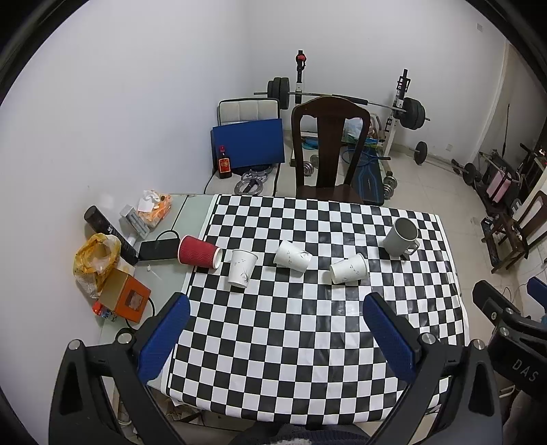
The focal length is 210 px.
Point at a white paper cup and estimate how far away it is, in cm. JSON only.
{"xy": [242, 267], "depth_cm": 53.3}
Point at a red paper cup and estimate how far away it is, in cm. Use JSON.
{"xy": [199, 251], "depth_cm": 55.3}
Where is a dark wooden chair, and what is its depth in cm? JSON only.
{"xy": [328, 151], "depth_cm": 107.8}
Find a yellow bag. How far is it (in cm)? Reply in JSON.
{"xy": [97, 256], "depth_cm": 41.6}
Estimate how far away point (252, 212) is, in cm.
71.7
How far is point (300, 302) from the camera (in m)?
0.53
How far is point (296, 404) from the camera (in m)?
0.37
